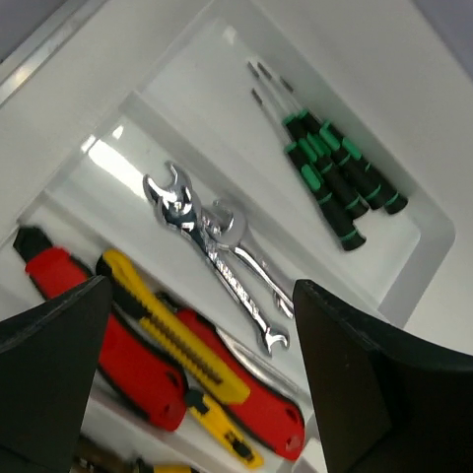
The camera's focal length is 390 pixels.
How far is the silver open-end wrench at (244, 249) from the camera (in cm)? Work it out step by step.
Physical size ≈ 10.9 cm
Edges: (212, 203), (293, 318)
Size in pixels = √((293 − 212)² + (318 − 203)²) = 141 px
Depth = focal length × physical size ÷ size in pixels = 390 × 10.9 ÷ 141 = 30.1 cm
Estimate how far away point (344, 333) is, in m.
0.094
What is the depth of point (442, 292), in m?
0.358
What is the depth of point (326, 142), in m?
0.295
